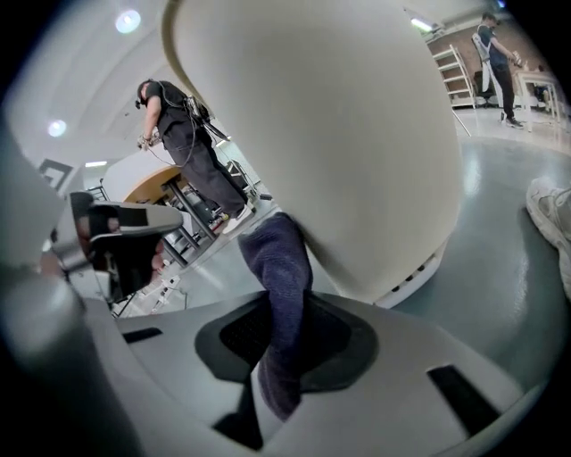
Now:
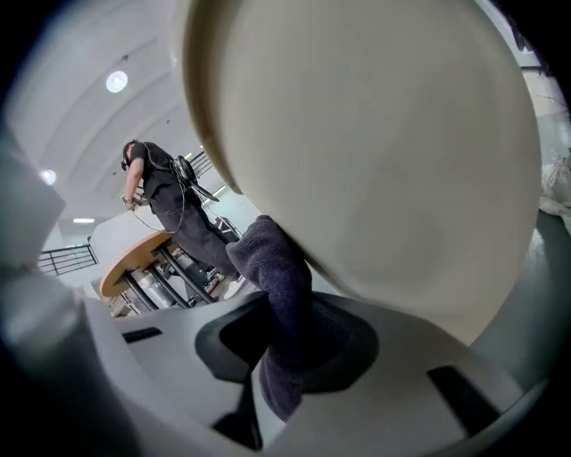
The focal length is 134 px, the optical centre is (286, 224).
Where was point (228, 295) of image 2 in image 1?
[227, 230]
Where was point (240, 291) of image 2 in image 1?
[239, 227]
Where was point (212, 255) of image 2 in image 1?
[217, 191]
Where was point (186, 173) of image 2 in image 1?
[198, 111]
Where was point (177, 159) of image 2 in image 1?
[191, 97]
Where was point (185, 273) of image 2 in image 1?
[192, 209]
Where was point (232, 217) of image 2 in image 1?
[245, 162]
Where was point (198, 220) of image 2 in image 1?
[206, 157]
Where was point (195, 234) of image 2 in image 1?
[202, 170]
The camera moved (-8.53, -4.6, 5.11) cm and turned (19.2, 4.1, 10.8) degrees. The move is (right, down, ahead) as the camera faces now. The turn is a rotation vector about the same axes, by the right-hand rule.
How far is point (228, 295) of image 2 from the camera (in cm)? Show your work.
Match in image 1: (227, 230)
Lens distortion: too large to triangulate
Depth ≈ 88.9 cm
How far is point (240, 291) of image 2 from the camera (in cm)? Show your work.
Match in image 1: (239, 227)
Lens distortion: too large to triangulate
Depth ≈ 91.3 cm
